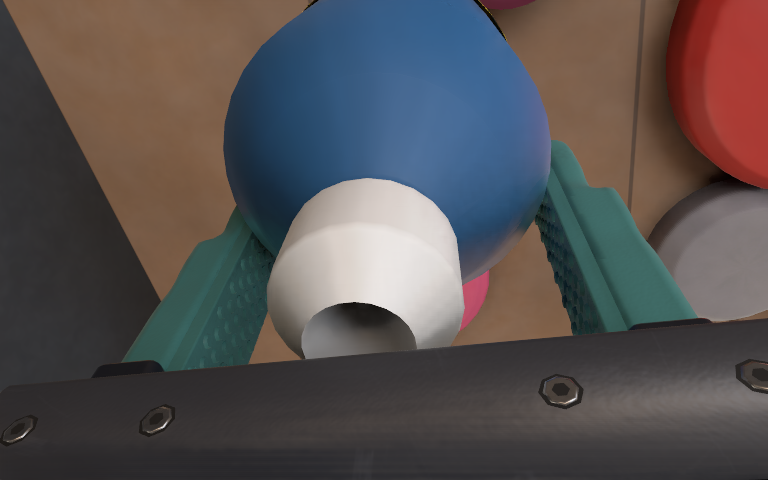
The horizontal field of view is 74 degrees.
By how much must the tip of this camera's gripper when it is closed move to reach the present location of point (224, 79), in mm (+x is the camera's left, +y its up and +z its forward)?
(143, 123, 283)

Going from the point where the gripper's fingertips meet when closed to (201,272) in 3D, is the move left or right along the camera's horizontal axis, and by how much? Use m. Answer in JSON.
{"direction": "left", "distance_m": 0.048}

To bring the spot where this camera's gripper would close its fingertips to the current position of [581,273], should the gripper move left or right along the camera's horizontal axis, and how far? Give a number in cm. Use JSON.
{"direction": "right", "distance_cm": 3.0}

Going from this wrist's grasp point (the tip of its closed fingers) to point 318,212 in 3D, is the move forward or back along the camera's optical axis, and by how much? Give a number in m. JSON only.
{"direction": "back", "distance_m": 0.077}

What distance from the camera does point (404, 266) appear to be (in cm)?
6.8

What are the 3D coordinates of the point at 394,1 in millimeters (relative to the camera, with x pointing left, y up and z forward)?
(-2, 46, 98)

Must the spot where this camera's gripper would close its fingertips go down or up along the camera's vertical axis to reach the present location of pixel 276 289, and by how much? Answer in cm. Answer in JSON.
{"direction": "down", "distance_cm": 2.1}

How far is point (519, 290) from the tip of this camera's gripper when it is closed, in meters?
0.41

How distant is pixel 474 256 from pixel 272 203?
42 mm

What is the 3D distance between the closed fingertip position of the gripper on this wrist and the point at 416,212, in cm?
7.7

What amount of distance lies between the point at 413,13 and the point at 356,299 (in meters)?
0.06

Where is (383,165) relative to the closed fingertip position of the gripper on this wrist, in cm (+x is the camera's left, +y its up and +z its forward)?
(0.6, -0.2, -6.6)

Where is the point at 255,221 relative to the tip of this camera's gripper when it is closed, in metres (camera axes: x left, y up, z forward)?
(0.035, -0.010, -0.036)

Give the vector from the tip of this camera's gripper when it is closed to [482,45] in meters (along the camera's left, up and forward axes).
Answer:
(-0.013, 0.024, -0.053)

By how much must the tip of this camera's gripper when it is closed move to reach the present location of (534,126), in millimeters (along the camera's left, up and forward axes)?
(-26, 9, -46)

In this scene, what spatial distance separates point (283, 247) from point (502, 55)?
6.0 cm

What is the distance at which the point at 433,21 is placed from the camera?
97 millimetres

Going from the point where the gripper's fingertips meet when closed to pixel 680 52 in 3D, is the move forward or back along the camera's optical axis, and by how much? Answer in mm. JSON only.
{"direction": "forward", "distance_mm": 227}

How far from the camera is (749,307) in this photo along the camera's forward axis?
1.583 ft

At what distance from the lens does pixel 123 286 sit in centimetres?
119.0
